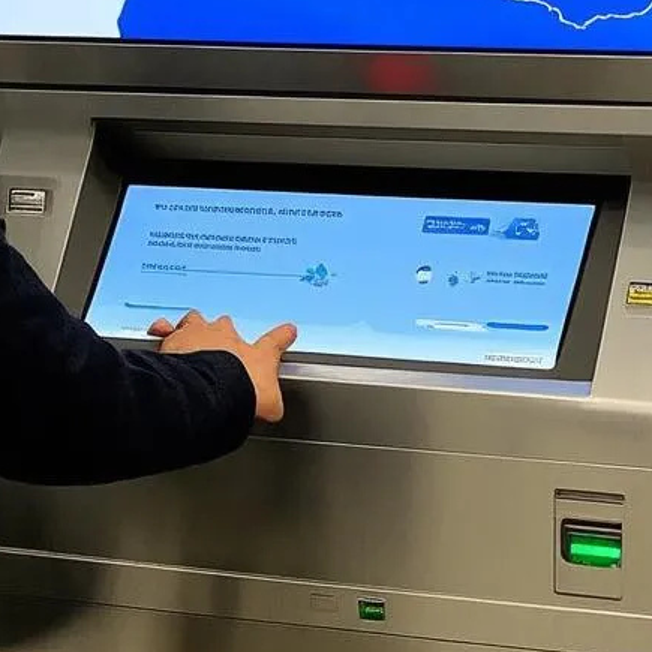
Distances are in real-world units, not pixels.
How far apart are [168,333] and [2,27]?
1.43 ft

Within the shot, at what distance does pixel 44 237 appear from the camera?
236 centimetres

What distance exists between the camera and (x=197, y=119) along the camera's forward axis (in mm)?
2329

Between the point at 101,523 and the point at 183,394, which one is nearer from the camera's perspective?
the point at 183,394

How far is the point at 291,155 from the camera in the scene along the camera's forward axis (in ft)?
7.81

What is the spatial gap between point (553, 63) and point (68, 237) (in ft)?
1.90

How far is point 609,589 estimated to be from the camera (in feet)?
7.04

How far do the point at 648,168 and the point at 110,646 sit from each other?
2.60 feet

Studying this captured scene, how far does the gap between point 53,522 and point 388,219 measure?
1.66ft

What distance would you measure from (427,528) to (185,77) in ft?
1.86

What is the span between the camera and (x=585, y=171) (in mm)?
2284

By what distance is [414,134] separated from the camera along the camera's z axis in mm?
2264

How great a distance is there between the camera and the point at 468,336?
220 cm

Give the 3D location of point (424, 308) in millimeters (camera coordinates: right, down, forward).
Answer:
(104, -19, 2225)

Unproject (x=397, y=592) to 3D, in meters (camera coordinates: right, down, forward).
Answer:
(0.07, 0.28, 2.22)

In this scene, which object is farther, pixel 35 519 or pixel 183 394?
pixel 35 519

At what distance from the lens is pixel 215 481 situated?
2.27 meters

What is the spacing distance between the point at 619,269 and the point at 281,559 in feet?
1.56

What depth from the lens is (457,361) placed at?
2.18 m

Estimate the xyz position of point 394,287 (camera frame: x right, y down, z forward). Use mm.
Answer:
(73, -42, 2246)

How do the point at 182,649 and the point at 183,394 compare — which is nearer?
the point at 183,394
